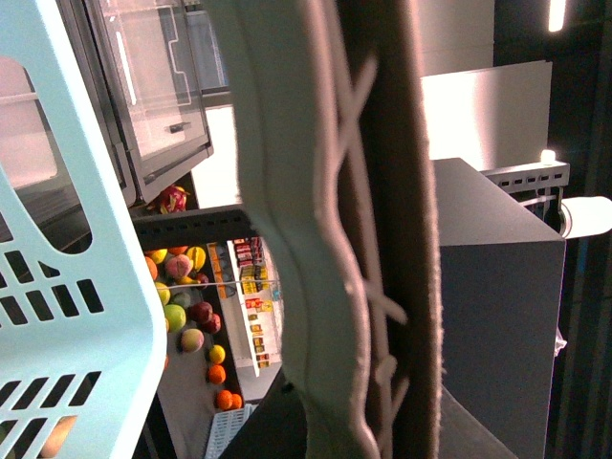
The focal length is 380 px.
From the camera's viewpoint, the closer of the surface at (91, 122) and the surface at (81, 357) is the surface at (91, 122).
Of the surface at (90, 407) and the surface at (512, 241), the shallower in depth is the surface at (90, 407).
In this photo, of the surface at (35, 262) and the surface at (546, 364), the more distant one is the surface at (546, 364).
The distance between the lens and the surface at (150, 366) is 8.7 inches.
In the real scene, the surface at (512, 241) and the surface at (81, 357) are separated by 12.6 inches, point to point.
